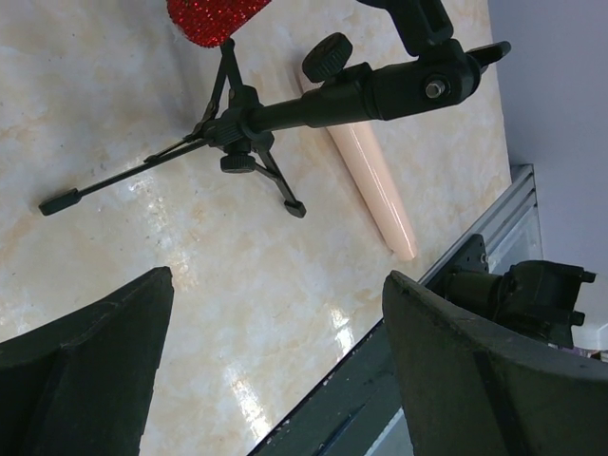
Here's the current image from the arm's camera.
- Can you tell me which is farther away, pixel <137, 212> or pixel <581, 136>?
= pixel <581, 136>
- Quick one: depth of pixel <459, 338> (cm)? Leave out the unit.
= 8.9
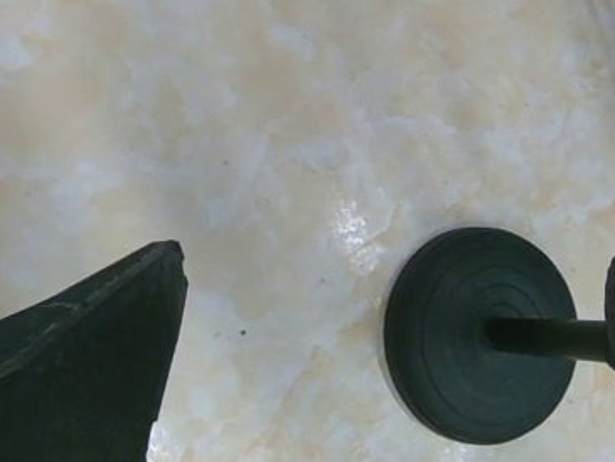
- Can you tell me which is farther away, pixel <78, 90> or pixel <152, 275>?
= pixel <78, 90>
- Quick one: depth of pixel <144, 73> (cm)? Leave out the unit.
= 33.9
